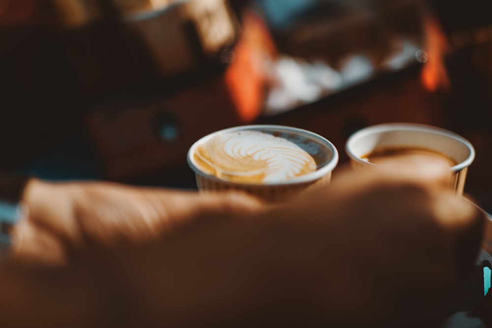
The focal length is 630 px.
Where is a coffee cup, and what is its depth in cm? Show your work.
Position in the image: (262, 160)
Opposite edges: (187, 159), (336, 160)
Size in pixels = √((336 - 187)² + (160 - 159)²) = 149 px
True size ≈ 8.4 cm
Distance = focal length · true size / size in pixels = 630 · 8.4 / 149 = 35.5 cm
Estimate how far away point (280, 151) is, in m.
0.36
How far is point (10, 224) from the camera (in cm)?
24.3
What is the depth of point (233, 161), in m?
0.36
